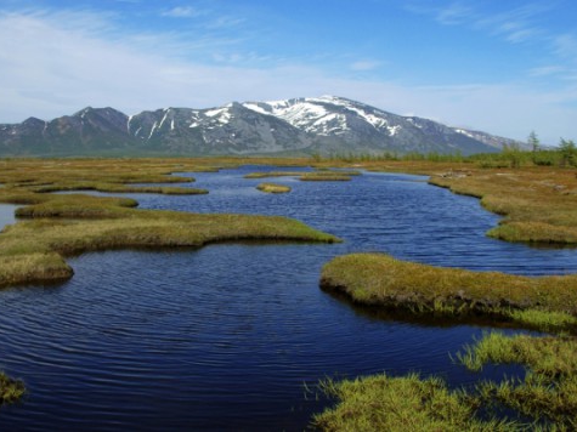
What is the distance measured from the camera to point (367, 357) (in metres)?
24.6

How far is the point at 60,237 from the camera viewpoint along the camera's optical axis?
162 feet

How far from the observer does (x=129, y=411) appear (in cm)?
1898

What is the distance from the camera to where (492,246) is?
171 feet

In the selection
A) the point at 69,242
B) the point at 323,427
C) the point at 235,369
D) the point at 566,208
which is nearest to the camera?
the point at 323,427

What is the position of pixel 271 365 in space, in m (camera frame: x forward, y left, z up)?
(23.29, 0.77, -6.73)

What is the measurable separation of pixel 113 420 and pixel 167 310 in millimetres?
12772

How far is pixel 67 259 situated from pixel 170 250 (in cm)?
922

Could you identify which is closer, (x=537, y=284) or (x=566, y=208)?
(x=537, y=284)

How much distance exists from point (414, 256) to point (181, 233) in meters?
22.9

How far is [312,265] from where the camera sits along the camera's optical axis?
143ft

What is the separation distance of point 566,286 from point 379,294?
36.5 ft

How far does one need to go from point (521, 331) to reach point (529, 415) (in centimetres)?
1011

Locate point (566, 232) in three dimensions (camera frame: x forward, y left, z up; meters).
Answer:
(56.38, -29.10, -1.73)

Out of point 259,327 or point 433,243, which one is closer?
point 259,327

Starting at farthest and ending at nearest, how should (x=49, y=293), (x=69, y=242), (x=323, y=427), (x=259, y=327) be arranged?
(x=69, y=242), (x=49, y=293), (x=259, y=327), (x=323, y=427)

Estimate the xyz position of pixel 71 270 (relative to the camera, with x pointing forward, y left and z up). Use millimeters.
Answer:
(39340, 16843, -4196)

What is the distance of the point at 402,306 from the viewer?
32.3 meters

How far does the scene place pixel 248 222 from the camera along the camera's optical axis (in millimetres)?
58862

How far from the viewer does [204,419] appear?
60.8ft

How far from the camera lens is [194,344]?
2570 cm

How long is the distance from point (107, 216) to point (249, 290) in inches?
1457

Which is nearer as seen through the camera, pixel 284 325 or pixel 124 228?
pixel 284 325
